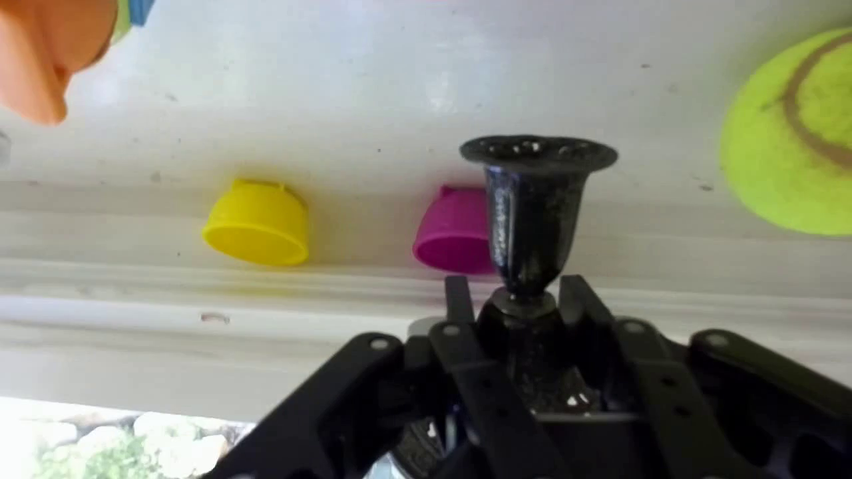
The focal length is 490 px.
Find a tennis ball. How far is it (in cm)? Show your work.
Pixel: (788, 122)
Edge pixels: (786, 50), (786, 227)
Apparent size = 227 - 50 = 177 px
Physical size ≈ 5.7 cm
Distance from the camera = focal length * physical size / apparent size = 490 * 5.7 / 177 = 15.8 cm
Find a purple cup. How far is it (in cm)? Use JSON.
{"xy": [456, 258], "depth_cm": 28.7}
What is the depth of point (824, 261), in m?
0.284
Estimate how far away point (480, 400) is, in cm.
9.2
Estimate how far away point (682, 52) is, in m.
0.173
